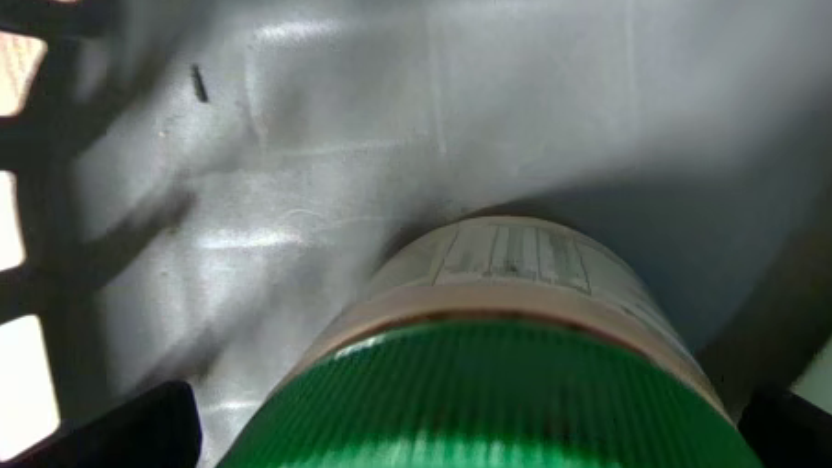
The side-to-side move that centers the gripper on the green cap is 0.1 inches right.
